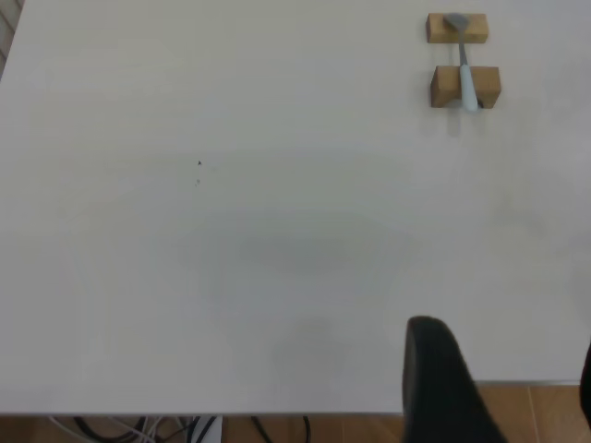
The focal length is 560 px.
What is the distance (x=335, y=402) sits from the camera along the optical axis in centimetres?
45.6

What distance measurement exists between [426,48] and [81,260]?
40.8 centimetres

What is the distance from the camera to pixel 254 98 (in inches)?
22.82

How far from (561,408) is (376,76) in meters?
0.955

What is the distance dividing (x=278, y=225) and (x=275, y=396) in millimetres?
152

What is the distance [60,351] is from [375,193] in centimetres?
30.7

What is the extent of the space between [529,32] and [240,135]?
33.3cm

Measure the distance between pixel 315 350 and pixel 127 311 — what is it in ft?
0.536

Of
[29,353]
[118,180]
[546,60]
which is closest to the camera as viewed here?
[29,353]

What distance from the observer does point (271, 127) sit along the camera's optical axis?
0.564 meters

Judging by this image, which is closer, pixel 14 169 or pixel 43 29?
pixel 14 169

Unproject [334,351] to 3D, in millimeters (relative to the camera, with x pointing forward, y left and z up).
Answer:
(472, -27, -103)

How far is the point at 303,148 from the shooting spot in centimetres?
55.5

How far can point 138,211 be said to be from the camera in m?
0.525

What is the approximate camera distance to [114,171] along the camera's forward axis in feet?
1.782

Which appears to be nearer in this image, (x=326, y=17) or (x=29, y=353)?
(x=29, y=353)

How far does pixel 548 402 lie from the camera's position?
1221 mm

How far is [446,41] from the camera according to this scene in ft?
1.994

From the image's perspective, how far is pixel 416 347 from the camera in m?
0.110

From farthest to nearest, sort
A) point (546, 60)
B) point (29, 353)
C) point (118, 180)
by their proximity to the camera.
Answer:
point (546, 60) > point (118, 180) > point (29, 353)

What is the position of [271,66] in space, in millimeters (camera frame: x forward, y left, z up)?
(596, 32, 170)

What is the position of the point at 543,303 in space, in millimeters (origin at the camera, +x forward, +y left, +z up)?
(490, -207, -64)

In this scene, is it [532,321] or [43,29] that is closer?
[532,321]
